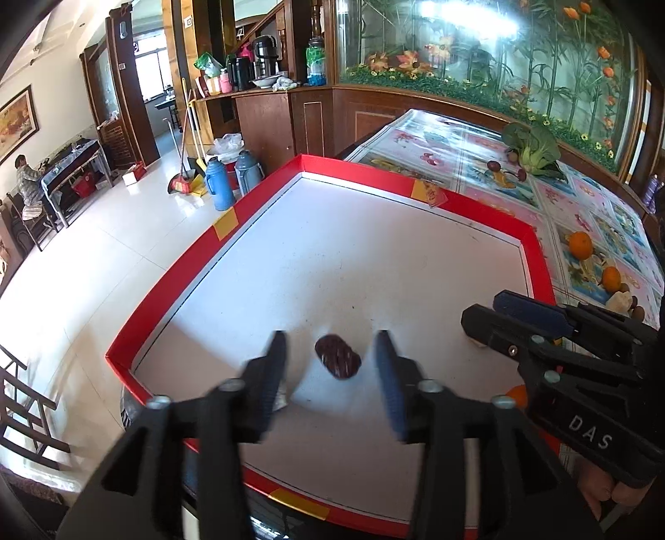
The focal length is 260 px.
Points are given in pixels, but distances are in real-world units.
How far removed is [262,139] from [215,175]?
1.214 ft

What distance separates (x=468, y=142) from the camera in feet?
1.410

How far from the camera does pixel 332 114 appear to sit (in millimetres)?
1277

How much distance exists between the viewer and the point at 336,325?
15.4 centimetres

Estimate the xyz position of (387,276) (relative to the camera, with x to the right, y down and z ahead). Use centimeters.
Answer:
(4.2, 0.1, 18.2)

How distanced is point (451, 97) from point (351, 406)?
1.437 meters

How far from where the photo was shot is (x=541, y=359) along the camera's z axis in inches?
2.87

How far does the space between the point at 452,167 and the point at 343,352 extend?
33.7cm

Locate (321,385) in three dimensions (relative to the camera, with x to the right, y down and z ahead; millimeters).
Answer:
(-4, 60, 129)

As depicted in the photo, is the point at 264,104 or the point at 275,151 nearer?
the point at 264,104

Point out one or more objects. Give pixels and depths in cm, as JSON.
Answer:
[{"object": "dark red date", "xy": [337, 356], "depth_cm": 13.7}, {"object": "red-rimmed shallow box", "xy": [468, 203], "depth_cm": 21.8}]

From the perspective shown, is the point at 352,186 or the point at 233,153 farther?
the point at 233,153

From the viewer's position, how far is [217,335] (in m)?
0.147

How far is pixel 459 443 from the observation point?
49 mm

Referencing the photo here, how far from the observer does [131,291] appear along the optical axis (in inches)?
45.05

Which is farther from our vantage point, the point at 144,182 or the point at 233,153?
the point at 144,182

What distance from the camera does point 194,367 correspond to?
13.2 centimetres

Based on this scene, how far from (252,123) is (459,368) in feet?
5.504
